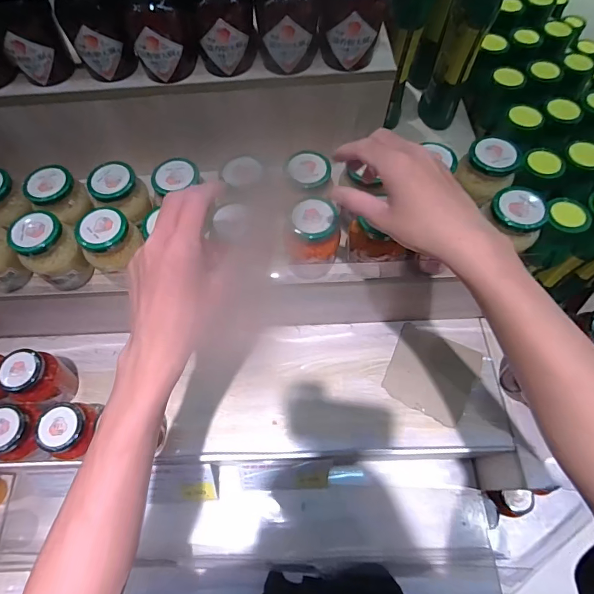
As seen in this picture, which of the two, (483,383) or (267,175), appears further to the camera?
(483,383)

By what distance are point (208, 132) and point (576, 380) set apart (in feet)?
1.664

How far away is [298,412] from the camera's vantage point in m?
0.614

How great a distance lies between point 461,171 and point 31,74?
54.1cm

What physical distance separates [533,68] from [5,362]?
87.0 centimetres

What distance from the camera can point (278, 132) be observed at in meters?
0.567

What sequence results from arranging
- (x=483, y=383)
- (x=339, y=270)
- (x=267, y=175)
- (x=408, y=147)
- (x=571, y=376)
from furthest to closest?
(x=483, y=383) > (x=339, y=270) > (x=267, y=175) > (x=408, y=147) > (x=571, y=376)

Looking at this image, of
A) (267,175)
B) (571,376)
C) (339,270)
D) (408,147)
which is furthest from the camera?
(339,270)

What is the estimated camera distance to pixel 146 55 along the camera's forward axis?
17.11 inches

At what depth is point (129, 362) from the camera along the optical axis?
30.4cm

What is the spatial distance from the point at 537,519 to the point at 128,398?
2.841 feet

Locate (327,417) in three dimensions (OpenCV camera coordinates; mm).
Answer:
(45, 183, 612)

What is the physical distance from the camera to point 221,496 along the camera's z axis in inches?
27.31

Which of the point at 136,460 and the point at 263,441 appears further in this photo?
the point at 263,441

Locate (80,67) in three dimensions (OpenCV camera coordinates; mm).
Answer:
(-273, -289, 482)

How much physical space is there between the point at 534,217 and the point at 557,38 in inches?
15.93

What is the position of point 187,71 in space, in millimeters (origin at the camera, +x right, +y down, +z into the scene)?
(-136, -279, 482)

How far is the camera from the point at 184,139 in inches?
21.68

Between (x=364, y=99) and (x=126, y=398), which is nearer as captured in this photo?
(x=126, y=398)

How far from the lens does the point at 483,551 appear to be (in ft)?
2.137

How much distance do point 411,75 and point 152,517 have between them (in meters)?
0.878

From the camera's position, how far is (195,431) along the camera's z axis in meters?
0.588

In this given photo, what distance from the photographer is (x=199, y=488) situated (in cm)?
63.5
